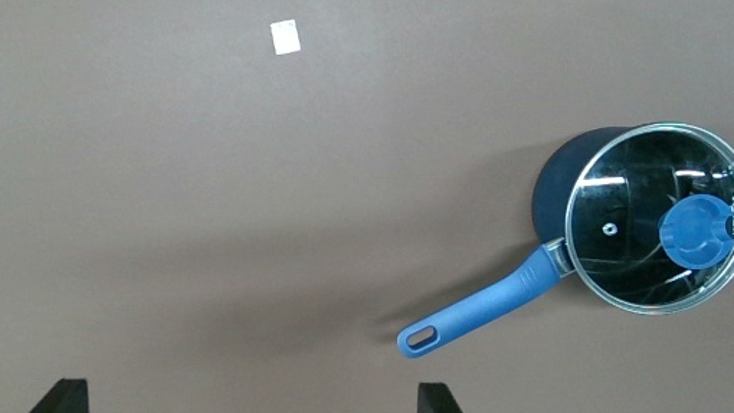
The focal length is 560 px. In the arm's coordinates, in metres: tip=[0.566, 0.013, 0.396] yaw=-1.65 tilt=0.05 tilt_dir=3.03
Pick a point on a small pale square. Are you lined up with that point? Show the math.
Small pale square: pixel (285, 39)
Where the gripper would land: (280, 188)
Error right in the picture: about 0.007 m
Error up in the picture: about 0.147 m
Picture right, in the arm's axes = (cos(yaw), sin(yaw)) = (cos(-1.65), sin(-1.65)) = (-0.079, -0.997)
Picture up, in the arm's axes = (-sin(yaw), cos(yaw)) = (0.997, -0.079)
Move = error right * picture right + error up * picture up = 0.007 * (-0.079, -0.997) + 0.147 * (0.997, -0.079) = (0.146, -0.019) m
New position = tip + move = (0.566, 0.013) + (0.146, -0.019) = (0.712, -0.006) m
Length of the move = sqrt(0.146^2 + (-0.019)^2) = 0.147 m
Lined up (within 0.02 m)? 0.147 >= 0.02, so no
